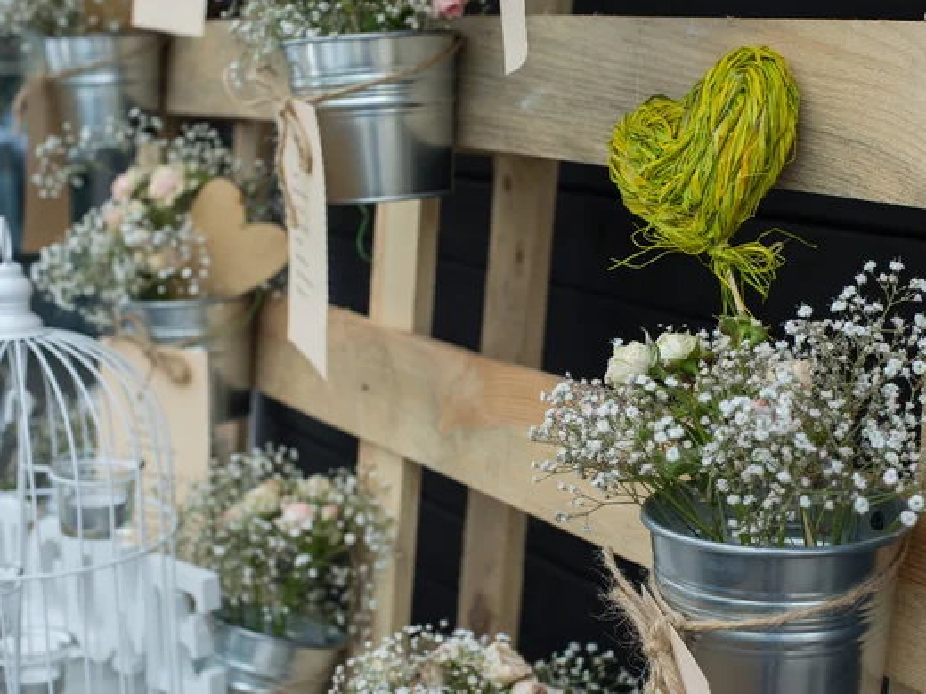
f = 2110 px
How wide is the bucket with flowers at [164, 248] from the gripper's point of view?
roughly 0.21 meters
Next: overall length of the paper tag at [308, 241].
roughly 0.20 meters
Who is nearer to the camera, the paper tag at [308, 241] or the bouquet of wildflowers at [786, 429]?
the bouquet of wildflowers
